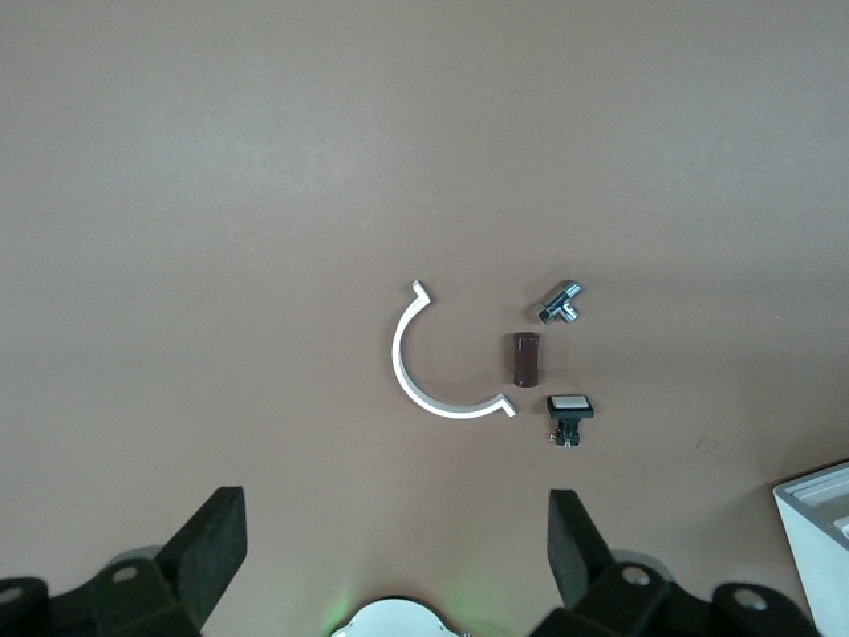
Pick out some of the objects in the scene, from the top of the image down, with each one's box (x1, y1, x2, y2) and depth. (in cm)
1. white curved plastic handle: [391, 280, 516, 419]; 61.9 cm
2. dark brown cylinder: [513, 332, 540, 388]; 60.0 cm
3. black plastic part: [547, 395, 594, 447]; 62.8 cm
4. white plastic bin: [773, 462, 849, 637]; 62.8 cm

